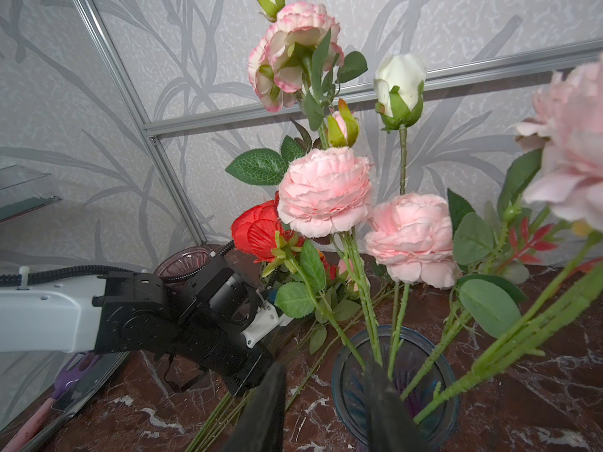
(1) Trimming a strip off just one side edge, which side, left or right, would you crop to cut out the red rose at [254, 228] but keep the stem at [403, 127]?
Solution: Left
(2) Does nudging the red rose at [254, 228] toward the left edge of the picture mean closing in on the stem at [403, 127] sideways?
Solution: No
